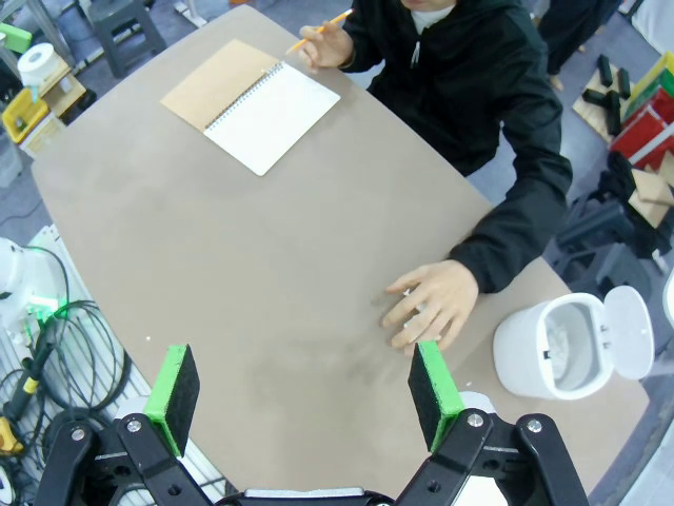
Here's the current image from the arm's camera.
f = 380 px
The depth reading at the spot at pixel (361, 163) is 61.2 centimetres.
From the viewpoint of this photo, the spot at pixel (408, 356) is 53.3 centimetres away.
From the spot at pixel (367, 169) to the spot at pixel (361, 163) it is 1.3 centimetres.
